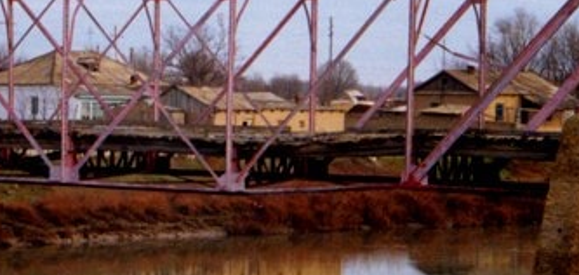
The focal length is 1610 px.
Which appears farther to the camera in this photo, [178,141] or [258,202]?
[258,202]

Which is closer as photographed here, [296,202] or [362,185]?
[362,185]

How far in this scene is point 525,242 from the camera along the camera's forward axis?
241 ft

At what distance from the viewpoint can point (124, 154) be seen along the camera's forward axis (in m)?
45.9

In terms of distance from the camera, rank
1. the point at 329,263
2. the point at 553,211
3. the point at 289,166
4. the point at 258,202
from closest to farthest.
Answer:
1. the point at 553,211
2. the point at 289,166
3. the point at 329,263
4. the point at 258,202

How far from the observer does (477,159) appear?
43.2 meters

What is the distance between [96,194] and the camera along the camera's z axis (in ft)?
241

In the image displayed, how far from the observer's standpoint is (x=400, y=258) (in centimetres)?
6664

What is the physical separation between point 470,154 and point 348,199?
39990 millimetres

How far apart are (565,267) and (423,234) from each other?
132ft

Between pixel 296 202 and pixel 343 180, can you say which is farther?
pixel 296 202

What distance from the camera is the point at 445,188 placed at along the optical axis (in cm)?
4035

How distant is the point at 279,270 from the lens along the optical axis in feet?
204

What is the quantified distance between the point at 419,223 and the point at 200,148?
3856 centimetres

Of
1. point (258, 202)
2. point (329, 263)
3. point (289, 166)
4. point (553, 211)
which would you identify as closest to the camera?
point (553, 211)

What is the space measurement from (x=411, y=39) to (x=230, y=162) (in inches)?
221

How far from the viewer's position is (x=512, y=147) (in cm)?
3942

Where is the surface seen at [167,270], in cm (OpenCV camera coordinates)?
(-459, 503, 6074)

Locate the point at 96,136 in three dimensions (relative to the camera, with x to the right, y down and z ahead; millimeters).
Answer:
(-5353, -31, 44532)

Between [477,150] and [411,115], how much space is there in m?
2.03

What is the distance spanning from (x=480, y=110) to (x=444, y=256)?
30105 millimetres

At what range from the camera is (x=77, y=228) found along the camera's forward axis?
69.8 m

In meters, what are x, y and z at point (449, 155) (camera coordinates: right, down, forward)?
(4.00, 0.47, 40.98)
